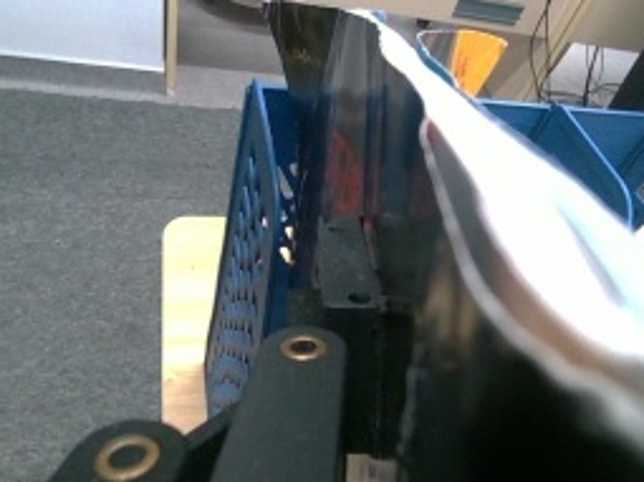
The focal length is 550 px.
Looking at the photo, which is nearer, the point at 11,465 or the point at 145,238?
the point at 11,465

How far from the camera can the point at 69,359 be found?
3.459 feet

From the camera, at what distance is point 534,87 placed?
1.820 meters

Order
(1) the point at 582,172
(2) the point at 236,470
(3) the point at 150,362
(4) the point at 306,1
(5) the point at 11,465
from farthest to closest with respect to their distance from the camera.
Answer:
(4) the point at 306,1, (3) the point at 150,362, (5) the point at 11,465, (1) the point at 582,172, (2) the point at 236,470

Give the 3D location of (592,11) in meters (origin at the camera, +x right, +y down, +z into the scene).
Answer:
(0.837, -0.713, 1.671)

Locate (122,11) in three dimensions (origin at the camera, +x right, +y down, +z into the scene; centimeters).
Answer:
(-53.7, -61.9, 144.8)

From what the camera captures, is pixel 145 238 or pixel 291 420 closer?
pixel 291 420

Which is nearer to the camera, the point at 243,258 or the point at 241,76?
the point at 243,258

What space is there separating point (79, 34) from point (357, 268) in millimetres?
1642

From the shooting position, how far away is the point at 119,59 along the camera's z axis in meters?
1.553

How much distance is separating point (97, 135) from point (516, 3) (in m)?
1.269

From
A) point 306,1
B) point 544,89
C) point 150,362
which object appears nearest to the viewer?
point 150,362

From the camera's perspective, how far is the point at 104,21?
146.4cm

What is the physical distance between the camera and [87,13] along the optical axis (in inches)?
56.73

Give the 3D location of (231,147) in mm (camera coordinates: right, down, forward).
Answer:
(-259, -267, 1553)

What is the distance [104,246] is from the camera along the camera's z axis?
4.061 ft

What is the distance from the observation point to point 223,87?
1.733 metres

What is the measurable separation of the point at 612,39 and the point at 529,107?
1.798m

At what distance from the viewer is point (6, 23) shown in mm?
1426

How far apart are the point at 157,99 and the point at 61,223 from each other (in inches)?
21.07

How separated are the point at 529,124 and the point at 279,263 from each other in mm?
178

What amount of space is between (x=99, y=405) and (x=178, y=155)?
2.340 feet

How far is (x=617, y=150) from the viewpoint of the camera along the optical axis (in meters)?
0.334
